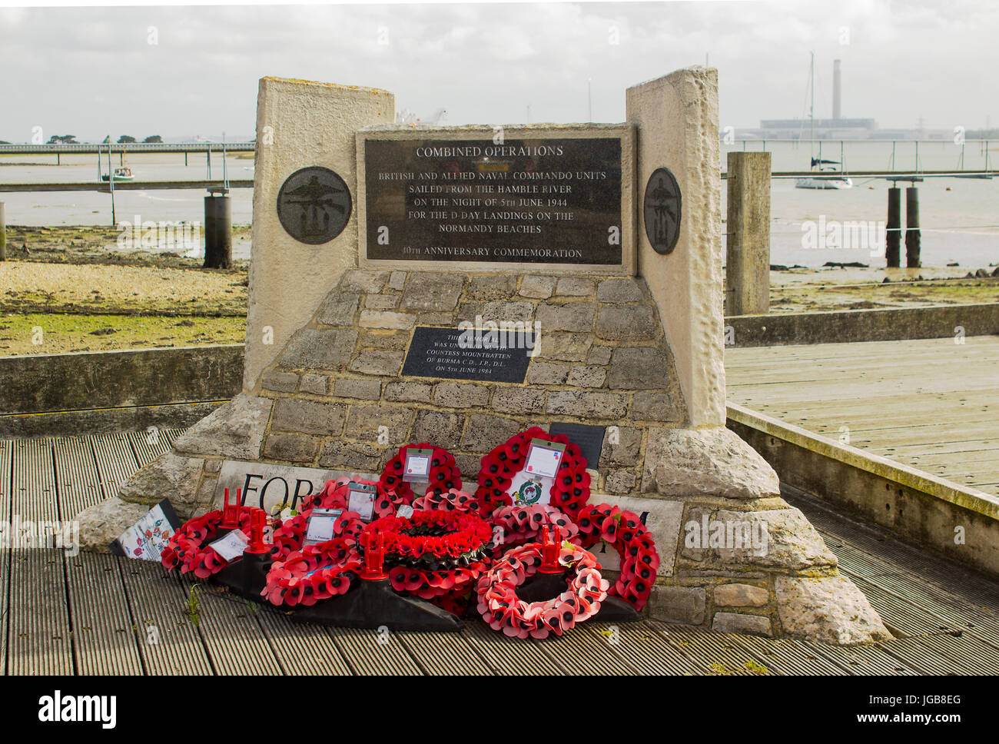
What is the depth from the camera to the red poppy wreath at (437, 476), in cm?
479.3
